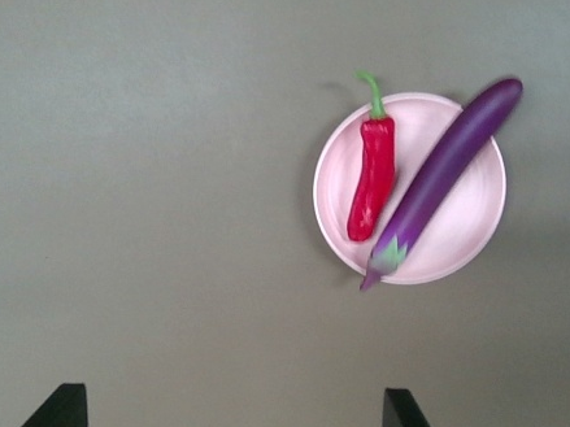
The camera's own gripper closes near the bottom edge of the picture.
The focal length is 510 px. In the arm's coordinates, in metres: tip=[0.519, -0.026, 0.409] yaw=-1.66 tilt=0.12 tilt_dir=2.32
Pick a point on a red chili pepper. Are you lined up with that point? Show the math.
Red chili pepper: pixel (377, 177)
Going straight down, the gripper lands at: (287, 219)
Error right in the image ≈ 0.093 m
Error up in the image ≈ 0.049 m
Image right, in the arm's axes = (cos(yaw), sin(yaw)) = (cos(-1.66), sin(-1.66)) = (-0.089, -0.996)
Image up, in the arm's axes = (-sin(yaw), cos(yaw)) = (0.996, -0.089)
Move = error right × image right + error up × image up = 0.093 × (-0.089, -0.996) + 0.049 × (0.996, -0.089) = (0.041, -0.097) m
Target = tip + move = (0.519, -0.026) + (0.041, -0.097) = (0.560, -0.123) m
Distance to move = √(0.041² + (-0.097)²) = 0.105 m
Lined up (within 0.02 m)? 0.105 ≥ 0.02, so no
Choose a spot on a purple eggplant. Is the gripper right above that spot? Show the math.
Purple eggplant: pixel (484, 116)
Going straight down, the gripper lands at: (287, 219)
Error right in the image ≈ 0.188 m
Error up in the image ≈ 0.107 m
Image right, in the arm's axes = (cos(yaw), sin(yaw)) = (cos(-1.66), sin(-1.66)) = (-0.089, -0.996)
Image up, in the arm's axes = (-sin(yaw), cos(yaw)) = (0.996, -0.089)
Move = error right × image right + error up × image up = 0.188 × (-0.089, -0.996) + 0.107 × (0.996, -0.089) = (0.090, -0.197) m
Target = tip + move = (0.519, -0.026) + (0.090, -0.197) = (0.609, -0.223) m
Distance to move = √(0.090² + (-0.197)²) = 0.217 m
Lined up (within 0.02 m)? 0.217 ≥ 0.02, so no
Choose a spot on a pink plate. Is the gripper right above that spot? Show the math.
Pink plate: pixel (461, 229)
Going straight down, the gripper lands at: (287, 219)
Error right in the image ≈ 0.190 m
Error up in the image ≈ -0.011 m
Image right, in the arm's axes = (cos(yaw), sin(yaw)) = (cos(-1.66), sin(-1.66)) = (-0.089, -0.996)
Image up, in the arm's axes = (-sin(yaw), cos(yaw)) = (0.996, -0.089)
Move = error right × image right + error up × image up = 0.190 × (-0.089, -0.996) + (-0.011) × (0.996, -0.089) = (-0.028, -0.188) m
Target = tip + move = (0.519, -0.026) + (-0.028, -0.188) = (0.491, -0.214) m
Distance to move = √((-0.028)² + (-0.188)²) = 0.190 m
Lined up (within 0.02 m)? 0.190 ≥ 0.02, so no
